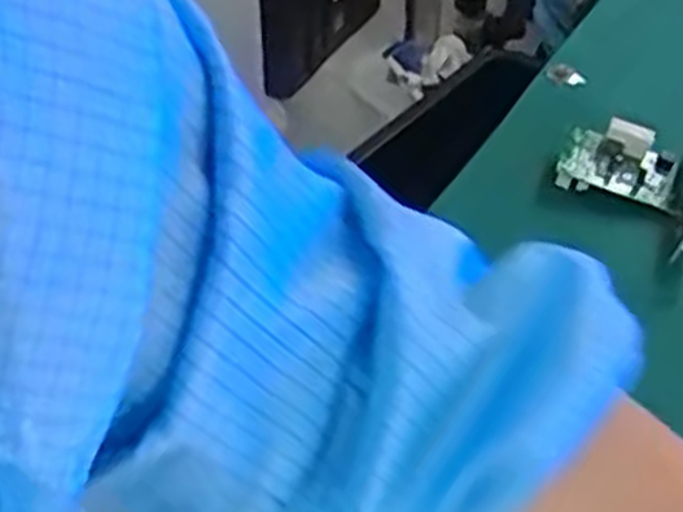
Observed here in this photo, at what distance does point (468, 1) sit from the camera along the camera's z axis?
1185mm

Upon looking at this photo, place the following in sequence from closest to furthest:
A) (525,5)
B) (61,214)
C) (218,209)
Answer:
(61,214), (218,209), (525,5)

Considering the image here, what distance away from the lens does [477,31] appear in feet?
3.880

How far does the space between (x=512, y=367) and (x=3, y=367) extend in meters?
0.133

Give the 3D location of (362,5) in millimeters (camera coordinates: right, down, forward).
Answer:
(41, -486, 1949)

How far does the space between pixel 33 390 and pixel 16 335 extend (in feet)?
0.041

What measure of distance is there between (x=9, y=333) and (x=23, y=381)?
0.035ft

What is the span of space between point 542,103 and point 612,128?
82 mm

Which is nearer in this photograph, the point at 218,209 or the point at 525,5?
the point at 218,209

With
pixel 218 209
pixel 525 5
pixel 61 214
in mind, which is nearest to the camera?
pixel 61 214

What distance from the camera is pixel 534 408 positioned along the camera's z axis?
0.263 metres

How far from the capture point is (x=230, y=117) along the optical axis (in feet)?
0.795

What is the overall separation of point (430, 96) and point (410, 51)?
7.0 cm

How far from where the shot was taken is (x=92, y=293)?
200 millimetres

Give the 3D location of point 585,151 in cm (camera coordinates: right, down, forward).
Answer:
(15.4, -6.6, 62.4)

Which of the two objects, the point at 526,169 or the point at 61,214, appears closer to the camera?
the point at 61,214

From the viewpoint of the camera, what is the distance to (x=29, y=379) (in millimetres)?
199

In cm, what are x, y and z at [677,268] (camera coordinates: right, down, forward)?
(19.0, 0.7, 55.4)

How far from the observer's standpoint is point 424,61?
1.151 meters

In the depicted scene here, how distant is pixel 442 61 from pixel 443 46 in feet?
0.068

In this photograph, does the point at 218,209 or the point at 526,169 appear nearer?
the point at 218,209

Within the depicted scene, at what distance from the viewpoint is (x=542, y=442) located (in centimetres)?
26.2

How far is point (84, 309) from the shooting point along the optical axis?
0.200m
